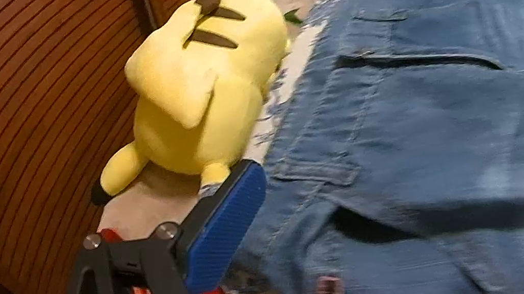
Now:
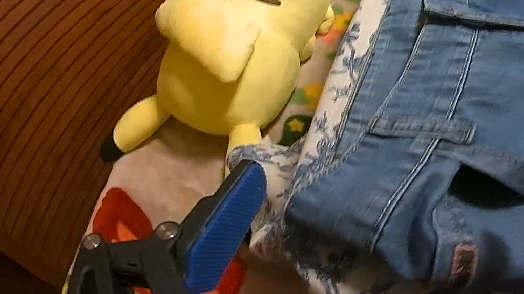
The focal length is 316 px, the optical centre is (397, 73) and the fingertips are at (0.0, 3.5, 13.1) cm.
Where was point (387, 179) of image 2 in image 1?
[276, 218]
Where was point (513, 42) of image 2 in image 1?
[415, 77]
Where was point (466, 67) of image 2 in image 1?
[364, 108]
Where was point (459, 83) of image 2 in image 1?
[355, 125]
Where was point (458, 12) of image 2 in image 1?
[368, 50]
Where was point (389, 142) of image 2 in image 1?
[287, 185]
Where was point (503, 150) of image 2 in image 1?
[380, 190]
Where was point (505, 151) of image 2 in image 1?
[382, 191]
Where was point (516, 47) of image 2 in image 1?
[417, 82]
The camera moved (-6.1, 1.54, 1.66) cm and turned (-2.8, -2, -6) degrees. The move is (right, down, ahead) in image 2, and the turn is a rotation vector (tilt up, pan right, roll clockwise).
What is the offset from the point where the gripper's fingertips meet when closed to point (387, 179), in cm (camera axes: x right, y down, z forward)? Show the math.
In image 1: (276, 218)
Lens distortion: too large to triangulate
Estimated depth ≈ 13.2 cm
Right of the camera ≈ -0.4 cm
Down from the camera ≈ 4.6 cm
From the fingertips = (right, down, depth) - fingertips = (-0.4, 4.6, 13.2) - (0.0, 3.5, 13.1) = (-0.4, 1.1, 0.1) cm
Would closing now pinch that exact spot? maybe
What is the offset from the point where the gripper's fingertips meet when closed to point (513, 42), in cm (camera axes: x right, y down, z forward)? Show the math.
In image 1: (415, 77)
Lens distortion: small
Corrected for the turn = (415, 77) rotated by (2.8, 2, 6) degrees = (426, 64)
Disparity in x = 426 - 513 = -87 px
Pixels from centre = 426 - 397 = 29 px
Depth = (focal length * move right - pixels from centre * move ahead) / disparity = (316 * (-6.1) - 29 * 1.66) / (-87) = (-1927.6 - 48.14) / (-87) = -1975.74 / (-87) = 22.7 cm
Right of the camera ≈ 8.8 cm
Down from the camera ≈ -2.4 cm
From the fingertips = (right, down, depth) - fingertips = (8.8, -2.4, 22.7) - (0.0, 3.5, 13.1) = (8.8, -5.9, 9.6) cm
Would closing now pinch that exact spot? no
